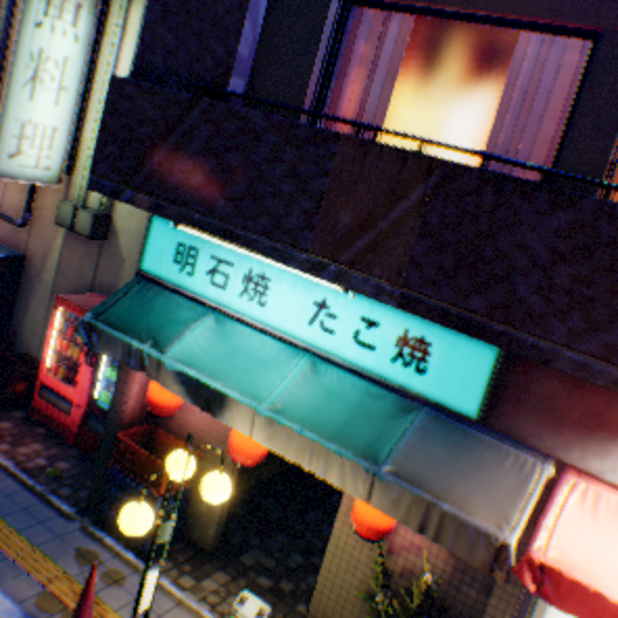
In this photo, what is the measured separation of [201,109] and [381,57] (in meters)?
2.14

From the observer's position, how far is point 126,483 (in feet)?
27.7

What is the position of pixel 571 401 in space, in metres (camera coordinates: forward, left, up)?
(5.74, -2.24, -0.77)

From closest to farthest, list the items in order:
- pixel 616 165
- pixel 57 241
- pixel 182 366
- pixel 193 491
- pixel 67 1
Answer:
pixel 616 165, pixel 182 366, pixel 193 491, pixel 67 1, pixel 57 241

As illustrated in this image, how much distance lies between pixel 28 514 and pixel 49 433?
2241 mm

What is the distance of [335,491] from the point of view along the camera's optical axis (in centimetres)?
1131

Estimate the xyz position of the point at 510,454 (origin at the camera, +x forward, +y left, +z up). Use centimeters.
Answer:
(590, -176, -125)

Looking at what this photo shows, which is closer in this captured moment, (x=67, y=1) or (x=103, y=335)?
(x=103, y=335)

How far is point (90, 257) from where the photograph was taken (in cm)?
1130

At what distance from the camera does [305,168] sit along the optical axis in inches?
224

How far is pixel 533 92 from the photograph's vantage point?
625cm

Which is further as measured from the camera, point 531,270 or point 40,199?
point 40,199

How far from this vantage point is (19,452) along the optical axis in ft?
32.2

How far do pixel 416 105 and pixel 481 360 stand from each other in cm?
283

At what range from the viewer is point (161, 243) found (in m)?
7.92

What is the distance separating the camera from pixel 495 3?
239 inches

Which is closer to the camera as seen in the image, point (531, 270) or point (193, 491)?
point (531, 270)

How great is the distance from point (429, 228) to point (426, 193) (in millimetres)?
277

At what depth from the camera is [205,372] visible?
697 cm

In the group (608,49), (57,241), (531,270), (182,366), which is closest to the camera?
(531,270)

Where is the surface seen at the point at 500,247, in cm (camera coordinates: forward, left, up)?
(488, -141, 46)

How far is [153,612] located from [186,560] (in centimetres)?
107

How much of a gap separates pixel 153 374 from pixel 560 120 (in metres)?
4.83
